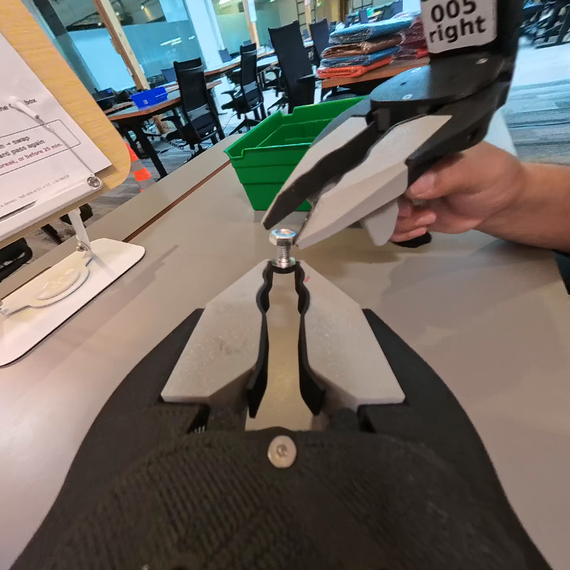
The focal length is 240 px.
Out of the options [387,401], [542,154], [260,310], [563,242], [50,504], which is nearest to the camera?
[387,401]

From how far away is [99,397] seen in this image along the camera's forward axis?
0.741ft

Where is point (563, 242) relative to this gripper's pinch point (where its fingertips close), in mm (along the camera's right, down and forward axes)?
(258, -25, 69)

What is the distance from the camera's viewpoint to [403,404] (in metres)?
0.063

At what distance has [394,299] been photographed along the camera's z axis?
236mm

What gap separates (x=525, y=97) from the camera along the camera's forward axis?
8.373ft

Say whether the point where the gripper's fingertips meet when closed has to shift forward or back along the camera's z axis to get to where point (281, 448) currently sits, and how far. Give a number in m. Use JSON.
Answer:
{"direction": "back", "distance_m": 0.100}

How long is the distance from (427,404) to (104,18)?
6.892 m

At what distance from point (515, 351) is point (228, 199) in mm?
465

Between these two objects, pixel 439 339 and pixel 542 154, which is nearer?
pixel 439 339

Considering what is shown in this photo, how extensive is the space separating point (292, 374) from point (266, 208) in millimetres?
292

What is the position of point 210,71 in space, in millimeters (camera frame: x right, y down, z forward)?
(-898, -2559, 2865)

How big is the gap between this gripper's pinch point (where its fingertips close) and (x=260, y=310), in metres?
0.063

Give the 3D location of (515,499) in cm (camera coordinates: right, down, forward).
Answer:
(12.6, 11.7, 13.1)

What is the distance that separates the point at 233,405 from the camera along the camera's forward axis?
0.225 feet

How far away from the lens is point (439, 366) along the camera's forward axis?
0.609ft

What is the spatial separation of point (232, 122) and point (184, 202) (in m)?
4.574

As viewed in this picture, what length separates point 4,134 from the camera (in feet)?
0.788

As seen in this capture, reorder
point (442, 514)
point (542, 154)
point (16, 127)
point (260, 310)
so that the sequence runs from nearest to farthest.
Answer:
point (442, 514) → point (260, 310) → point (16, 127) → point (542, 154)

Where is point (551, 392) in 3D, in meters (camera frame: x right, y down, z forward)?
(0.178, 0.072, 0.160)

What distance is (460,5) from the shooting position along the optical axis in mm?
130

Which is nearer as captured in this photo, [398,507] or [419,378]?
[398,507]

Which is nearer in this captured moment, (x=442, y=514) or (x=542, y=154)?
(x=442, y=514)

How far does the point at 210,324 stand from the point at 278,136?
0.497 m

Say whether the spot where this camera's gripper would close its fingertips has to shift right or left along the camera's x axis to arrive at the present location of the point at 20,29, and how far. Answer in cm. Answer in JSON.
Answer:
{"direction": "left", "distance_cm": 27.3}

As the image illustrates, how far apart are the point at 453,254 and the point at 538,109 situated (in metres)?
3.456

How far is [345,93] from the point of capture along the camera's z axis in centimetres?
205.7
